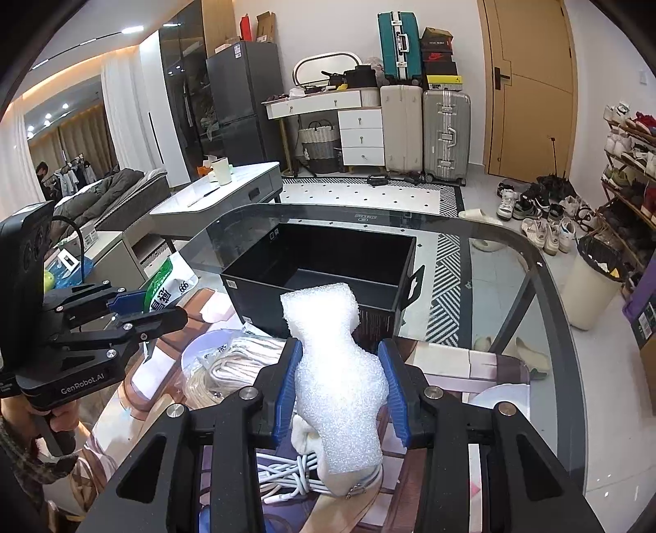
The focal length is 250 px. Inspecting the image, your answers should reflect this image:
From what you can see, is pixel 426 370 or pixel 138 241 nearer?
pixel 426 370

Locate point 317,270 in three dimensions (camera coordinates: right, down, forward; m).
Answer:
(-0.031, -0.017, 0.336)

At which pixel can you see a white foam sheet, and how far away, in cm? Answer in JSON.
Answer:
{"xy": [336, 369], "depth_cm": 9.9}

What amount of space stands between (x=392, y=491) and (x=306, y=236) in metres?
0.288

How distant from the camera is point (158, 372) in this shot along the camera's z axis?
0.751 ft

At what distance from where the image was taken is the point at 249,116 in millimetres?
1764

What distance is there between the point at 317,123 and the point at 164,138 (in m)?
2.042

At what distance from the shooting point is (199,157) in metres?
2.299

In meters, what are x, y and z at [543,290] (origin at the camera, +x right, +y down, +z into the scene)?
(0.302, 0.010, 0.282)

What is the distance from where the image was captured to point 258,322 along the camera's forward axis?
258 mm

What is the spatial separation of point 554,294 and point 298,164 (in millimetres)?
2467

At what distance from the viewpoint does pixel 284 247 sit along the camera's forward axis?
0.327 m

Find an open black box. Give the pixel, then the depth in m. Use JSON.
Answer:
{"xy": [320, 271], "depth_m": 0.335}

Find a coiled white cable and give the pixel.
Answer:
[287,476]

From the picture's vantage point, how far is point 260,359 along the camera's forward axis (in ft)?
0.631

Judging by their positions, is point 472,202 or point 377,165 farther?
point 377,165

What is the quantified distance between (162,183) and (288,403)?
2089 millimetres

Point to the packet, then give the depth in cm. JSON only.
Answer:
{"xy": [166, 287], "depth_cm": 14.5}

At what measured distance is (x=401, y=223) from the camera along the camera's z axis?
0.464m

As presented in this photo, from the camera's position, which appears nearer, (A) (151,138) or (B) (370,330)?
(B) (370,330)

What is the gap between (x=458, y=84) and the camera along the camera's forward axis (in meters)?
1.217
